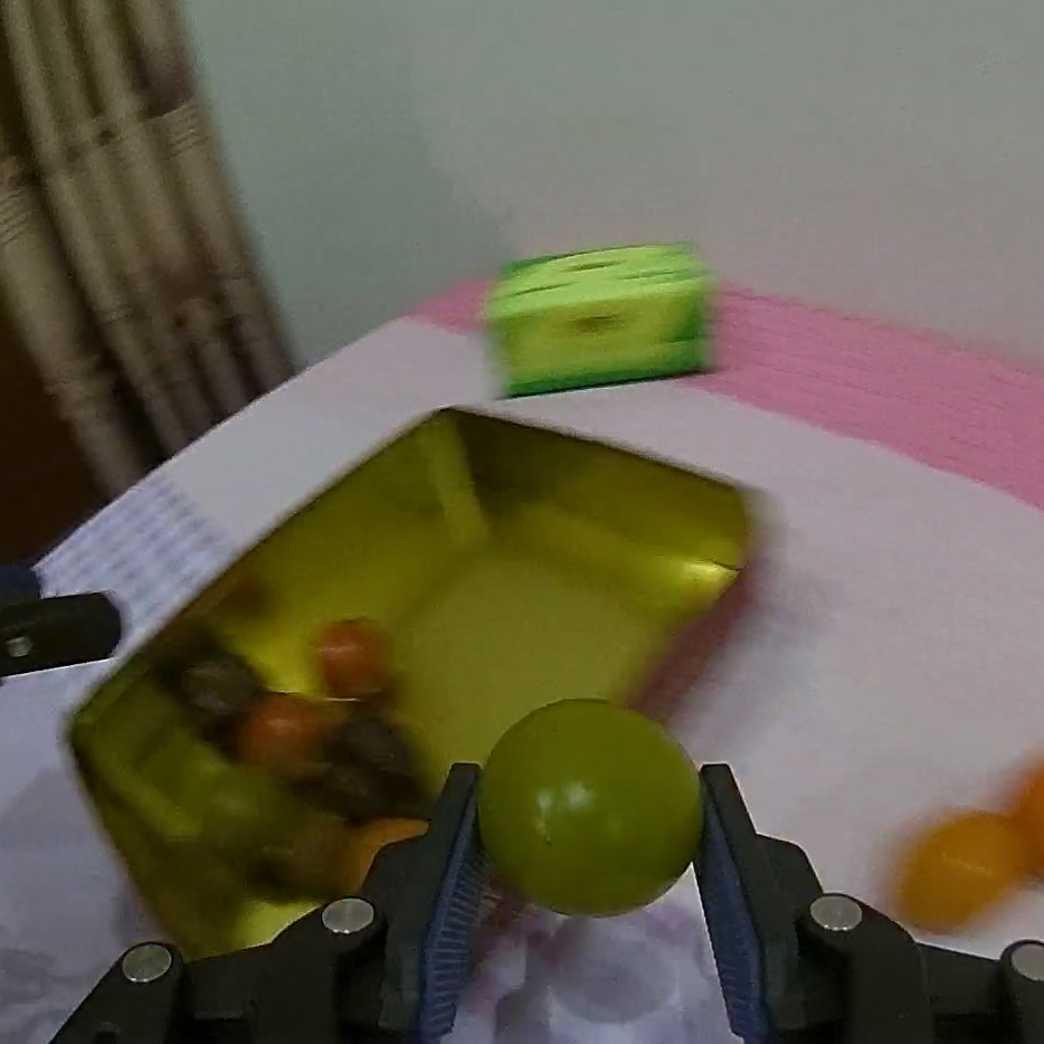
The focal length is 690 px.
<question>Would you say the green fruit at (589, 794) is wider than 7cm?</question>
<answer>No</answer>
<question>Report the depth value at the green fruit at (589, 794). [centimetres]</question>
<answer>9.8cm</answer>
